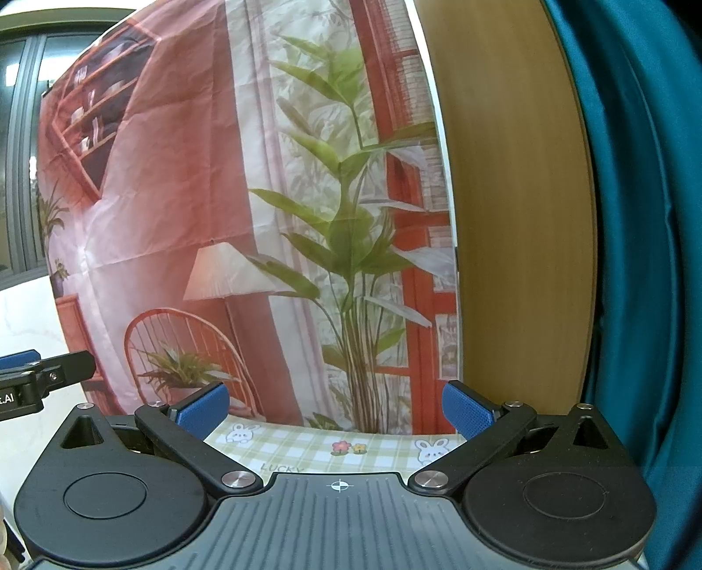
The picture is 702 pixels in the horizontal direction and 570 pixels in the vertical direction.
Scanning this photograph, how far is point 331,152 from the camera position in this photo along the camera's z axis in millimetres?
592

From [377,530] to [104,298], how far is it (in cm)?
102.6

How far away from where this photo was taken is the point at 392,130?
1.830 feet

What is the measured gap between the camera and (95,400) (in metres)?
0.940

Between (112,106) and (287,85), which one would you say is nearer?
(287,85)

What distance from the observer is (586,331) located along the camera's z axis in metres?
0.551

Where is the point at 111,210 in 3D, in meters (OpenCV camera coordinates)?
(-0.604, -0.258, 0.714)

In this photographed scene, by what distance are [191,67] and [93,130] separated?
1.224 ft

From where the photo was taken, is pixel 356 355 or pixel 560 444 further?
pixel 356 355

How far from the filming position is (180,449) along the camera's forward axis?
0.210 feet

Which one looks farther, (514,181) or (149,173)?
(149,173)

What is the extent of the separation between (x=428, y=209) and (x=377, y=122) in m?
0.196

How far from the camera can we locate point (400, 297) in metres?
0.652

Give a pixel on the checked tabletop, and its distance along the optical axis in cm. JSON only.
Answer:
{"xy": [316, 447], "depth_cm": 70.4}

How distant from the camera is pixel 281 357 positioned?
77.0 centimetres

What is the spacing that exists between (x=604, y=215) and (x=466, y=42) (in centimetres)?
45.1

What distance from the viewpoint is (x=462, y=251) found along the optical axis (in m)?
0.635

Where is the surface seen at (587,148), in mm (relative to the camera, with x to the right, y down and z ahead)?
(496, -310, 452)
